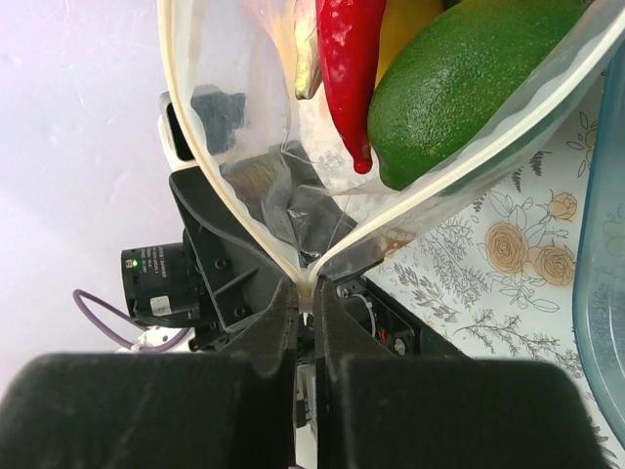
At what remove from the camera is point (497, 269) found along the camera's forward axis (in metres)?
0.296

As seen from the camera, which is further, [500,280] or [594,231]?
[500,280]

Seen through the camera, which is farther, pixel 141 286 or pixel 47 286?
pixel 47 286

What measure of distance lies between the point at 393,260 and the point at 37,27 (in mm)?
593

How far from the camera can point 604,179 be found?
21.1cm

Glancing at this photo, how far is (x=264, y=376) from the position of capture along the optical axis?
4.2 cm

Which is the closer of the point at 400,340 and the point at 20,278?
the point at 400,340

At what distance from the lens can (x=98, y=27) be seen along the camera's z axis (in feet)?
1.858

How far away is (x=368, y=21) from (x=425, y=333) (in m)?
0.339

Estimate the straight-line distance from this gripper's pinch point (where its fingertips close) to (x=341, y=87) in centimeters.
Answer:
8.3

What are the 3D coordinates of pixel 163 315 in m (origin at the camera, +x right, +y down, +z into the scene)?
(-0.113, 0.058, 0.290)

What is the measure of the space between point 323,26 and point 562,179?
0.178 meters

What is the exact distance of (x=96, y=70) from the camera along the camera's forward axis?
581mm

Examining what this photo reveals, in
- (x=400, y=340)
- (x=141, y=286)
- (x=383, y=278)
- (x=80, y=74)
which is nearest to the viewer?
(x=141, y=286)

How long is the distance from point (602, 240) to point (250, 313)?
0.205 meters

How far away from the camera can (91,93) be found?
23.15 inches

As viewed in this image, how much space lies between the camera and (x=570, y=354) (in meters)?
0.248

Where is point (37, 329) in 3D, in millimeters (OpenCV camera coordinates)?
(-484, 160, 666)

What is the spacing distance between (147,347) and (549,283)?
366 mm

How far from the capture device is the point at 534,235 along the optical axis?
10.20 inches

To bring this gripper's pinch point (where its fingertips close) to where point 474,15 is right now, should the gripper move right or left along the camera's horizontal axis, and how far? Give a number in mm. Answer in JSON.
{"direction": "right", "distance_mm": 57}

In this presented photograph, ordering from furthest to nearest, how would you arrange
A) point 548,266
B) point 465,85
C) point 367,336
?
point 548,266 → point 465,85 → point 367,336

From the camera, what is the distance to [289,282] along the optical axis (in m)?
0.136

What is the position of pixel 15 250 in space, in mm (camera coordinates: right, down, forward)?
(-484, 19, 617)

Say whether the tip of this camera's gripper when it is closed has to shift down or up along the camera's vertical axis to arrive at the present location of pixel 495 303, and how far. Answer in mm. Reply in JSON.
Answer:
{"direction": "down", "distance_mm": 32}

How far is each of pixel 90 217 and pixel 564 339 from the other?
2.216 feet

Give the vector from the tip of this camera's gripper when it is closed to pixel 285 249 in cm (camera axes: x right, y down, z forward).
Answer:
(-0.9, -1.5, -0.4)
